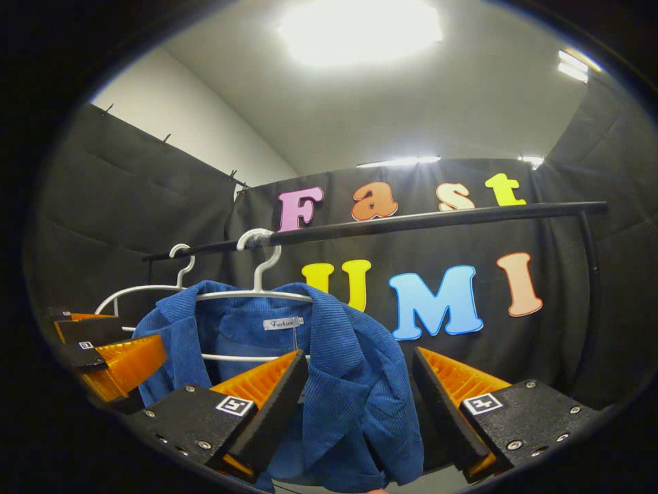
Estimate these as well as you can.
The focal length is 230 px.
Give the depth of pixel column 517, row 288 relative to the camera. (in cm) Around 60.3 centimeters
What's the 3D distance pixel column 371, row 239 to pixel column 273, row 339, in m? Around 0.755 meters
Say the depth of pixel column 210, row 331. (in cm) Around 24.5 centimeters
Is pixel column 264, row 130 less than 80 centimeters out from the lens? No
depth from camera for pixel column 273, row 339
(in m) Around 0.262 meters
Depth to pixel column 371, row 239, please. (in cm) Around 94.9 centimeters
